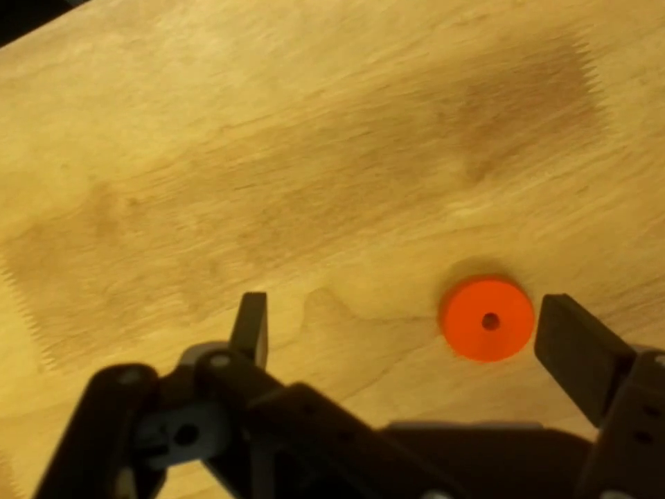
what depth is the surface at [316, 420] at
0.088 m

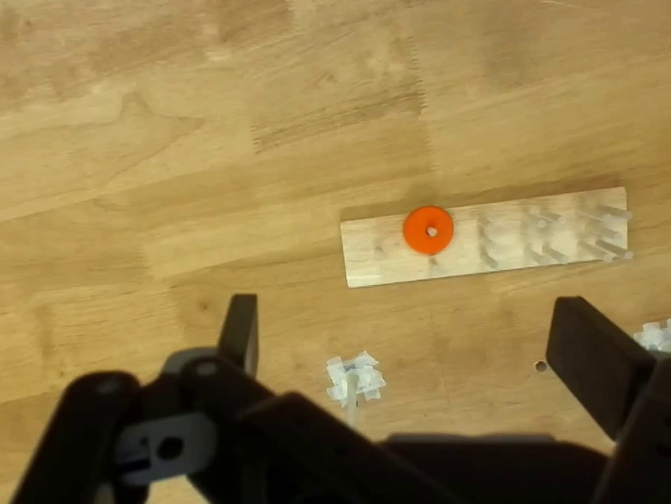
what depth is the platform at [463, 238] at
0.429 m

